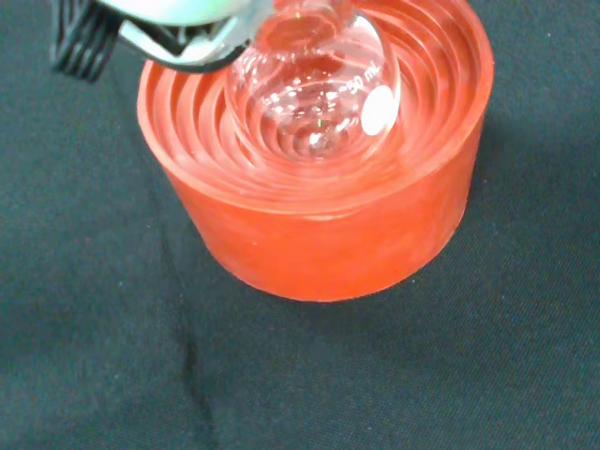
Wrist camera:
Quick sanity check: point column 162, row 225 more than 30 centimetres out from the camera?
No.
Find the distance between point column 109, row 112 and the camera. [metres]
The camera is 0.227 metres from point column 109, row 112.
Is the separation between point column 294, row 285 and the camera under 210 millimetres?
Yes.
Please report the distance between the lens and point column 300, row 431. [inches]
6.0 inches from the camera.
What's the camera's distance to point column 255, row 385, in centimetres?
About 16.1 centimetres.
